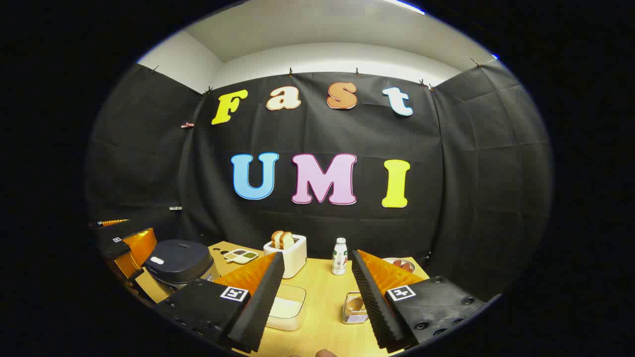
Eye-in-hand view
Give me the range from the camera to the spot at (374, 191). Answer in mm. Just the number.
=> 833
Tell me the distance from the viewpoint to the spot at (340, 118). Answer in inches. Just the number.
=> 34.0
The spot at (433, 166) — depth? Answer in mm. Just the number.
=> 810
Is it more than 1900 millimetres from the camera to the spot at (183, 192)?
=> Nope
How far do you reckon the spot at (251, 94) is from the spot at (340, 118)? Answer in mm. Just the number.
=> 669
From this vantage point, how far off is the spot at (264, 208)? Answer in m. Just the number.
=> 0.870
